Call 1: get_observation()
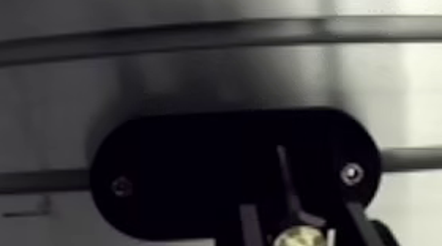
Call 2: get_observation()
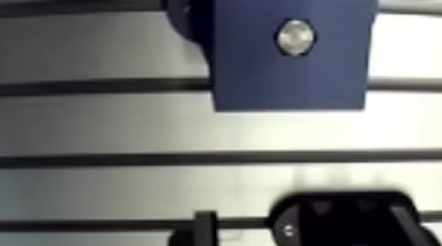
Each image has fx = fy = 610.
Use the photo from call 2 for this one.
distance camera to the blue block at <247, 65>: 0.28 metres
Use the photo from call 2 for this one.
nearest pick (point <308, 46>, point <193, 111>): point <308, 46>
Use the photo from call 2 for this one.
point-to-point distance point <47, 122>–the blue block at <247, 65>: 0.15 metres
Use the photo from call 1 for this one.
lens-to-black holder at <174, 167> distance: 0.21 metres
